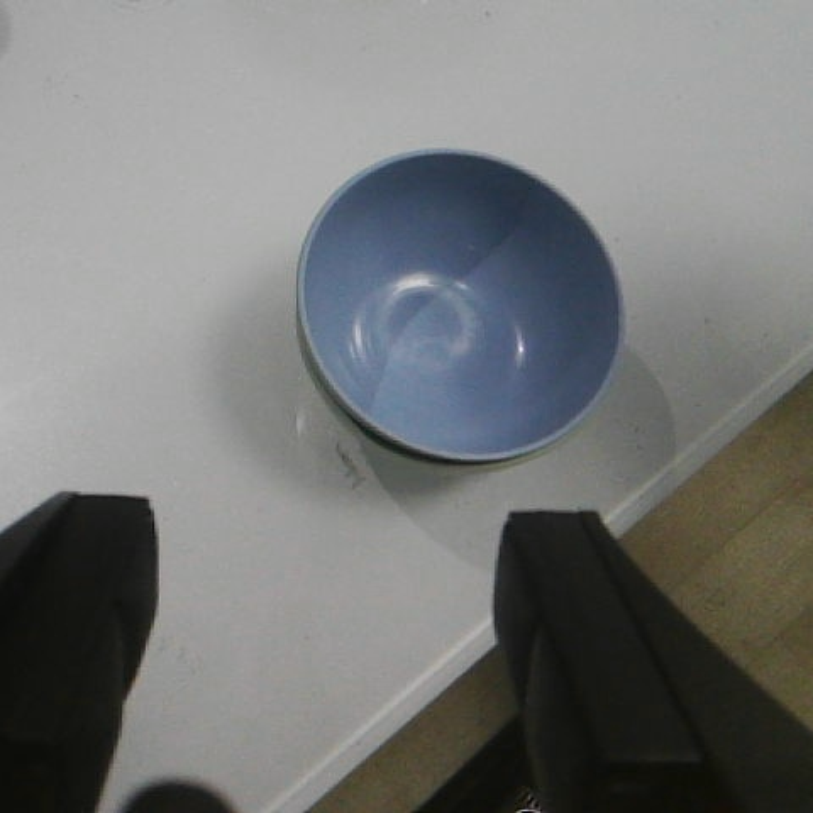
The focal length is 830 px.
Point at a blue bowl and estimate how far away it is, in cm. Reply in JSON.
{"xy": [461, 320], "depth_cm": 38.6}
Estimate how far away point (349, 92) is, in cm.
46.5
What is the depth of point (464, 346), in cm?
38.2
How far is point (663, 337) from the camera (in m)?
0.41
